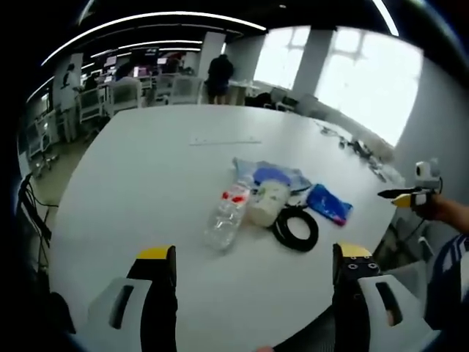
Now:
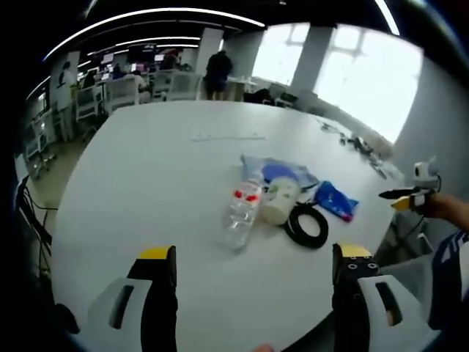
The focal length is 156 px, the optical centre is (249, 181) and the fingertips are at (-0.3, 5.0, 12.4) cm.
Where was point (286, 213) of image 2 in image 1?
[274, 215]
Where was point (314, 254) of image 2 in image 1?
[302, 257]
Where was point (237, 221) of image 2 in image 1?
[222, 221]
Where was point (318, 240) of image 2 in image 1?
[307, 244]
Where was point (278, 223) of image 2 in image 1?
[266, 225]
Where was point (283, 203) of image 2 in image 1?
[271, 205]
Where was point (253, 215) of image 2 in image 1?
[240, 216]
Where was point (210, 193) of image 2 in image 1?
[201, 195]
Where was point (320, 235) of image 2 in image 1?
[310, 238]
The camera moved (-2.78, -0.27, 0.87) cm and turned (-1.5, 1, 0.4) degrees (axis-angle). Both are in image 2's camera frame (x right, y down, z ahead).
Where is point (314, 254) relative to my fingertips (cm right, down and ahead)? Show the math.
Match in image 1: (302, 257)
Lens distortion: too large to triangulate
Depth ≈ 26.3 cm
Right of the camera ≈ 12.7 cm
Down from the camera ≈ 14.5 cm
Offset = (right, down, depth) − fingertips = (12.7, 14.5, 26.3) − (-0.3, 5.0, 12.4) = (13.0, 9.5, 13.9) cm
Between the fingers? no
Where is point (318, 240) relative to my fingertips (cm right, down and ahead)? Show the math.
Match in image 1: (307, 244)
Lens distortion: too large to triangulate
Depth ≈ 28.1 cm
Right of the camera ≈ 14.1 cm
Down from the camera ≈ 12.3 cm
Offset = (right, down, depth) − fingertips = (14.1, 12.3, 28.1) − (-0.3, 5.0, 12.4) = (14.4, 7.3, 15.7) cm
Between the fingers? no
